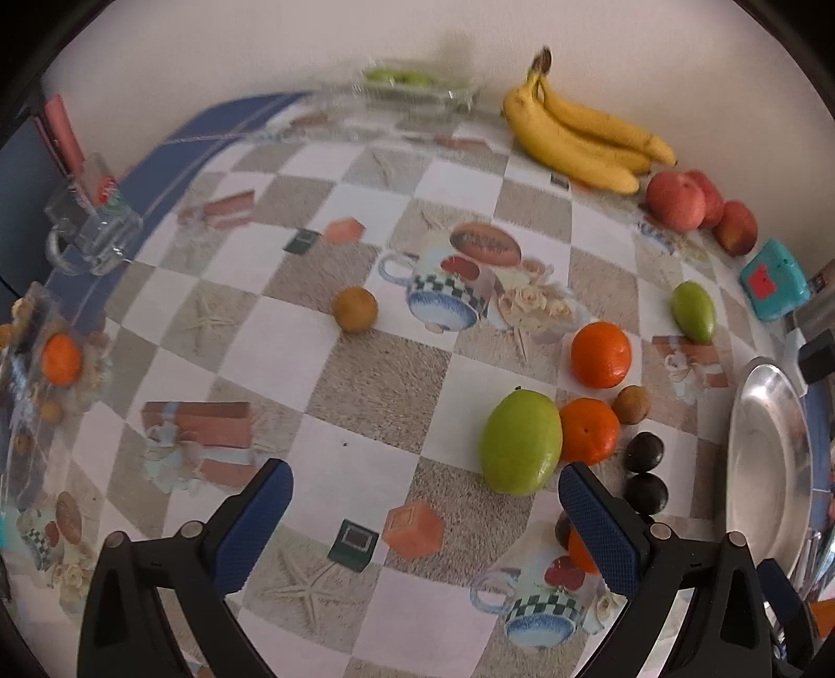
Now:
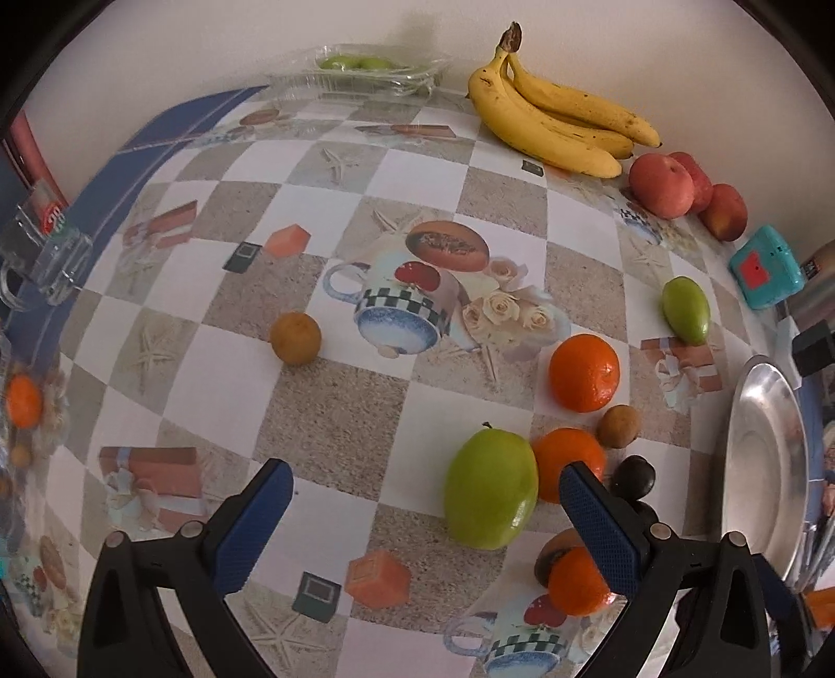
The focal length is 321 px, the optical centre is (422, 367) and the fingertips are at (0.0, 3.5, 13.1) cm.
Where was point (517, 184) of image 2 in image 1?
[546, 195]
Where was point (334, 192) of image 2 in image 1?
[386, 192]
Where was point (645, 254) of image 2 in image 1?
[658, 262]
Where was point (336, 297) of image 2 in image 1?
[389, 280]
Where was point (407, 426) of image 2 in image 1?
[449, 391]
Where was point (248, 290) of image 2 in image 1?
[307, 269]
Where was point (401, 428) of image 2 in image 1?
[443, 392]
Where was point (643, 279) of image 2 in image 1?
[655, 283]
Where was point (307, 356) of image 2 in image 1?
[364, 326]
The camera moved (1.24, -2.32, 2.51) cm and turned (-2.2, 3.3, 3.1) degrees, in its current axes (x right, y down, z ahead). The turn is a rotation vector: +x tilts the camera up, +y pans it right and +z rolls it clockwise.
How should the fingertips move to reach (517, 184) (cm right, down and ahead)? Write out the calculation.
Same point in image 1: (546, 195)
Lens distortion: too large to triangulate
Estimated depth: about 22.2 cm
Right of the camera: about 7.7 cm
Down from the camera: about -14.8 cm
From the fingertips = (right, down, depth) - fingertips = (7.7, -14.8, 22.2) - (0.0, 3.5, 13.1) = (7.7, -18.3, 9.1) cm
Would the fingertips close on that exact spot? no
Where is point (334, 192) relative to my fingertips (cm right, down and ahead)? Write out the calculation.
Same point in image 1: (386, 192)
Lens distortion: too large to triangulate
Estimated depth: about 20.3 cm
Right of the camera: about -6.4 cm
Down from the camera: about -12.8 cm
From the fingertips = (right, down, depth) - fingertips = (-6.4, -12.8, 20.3) - (0.0, 3.5, 13.1) = (-6.4, -16.3, 7.2) cm
Would the fingertips close on that exact spot? no
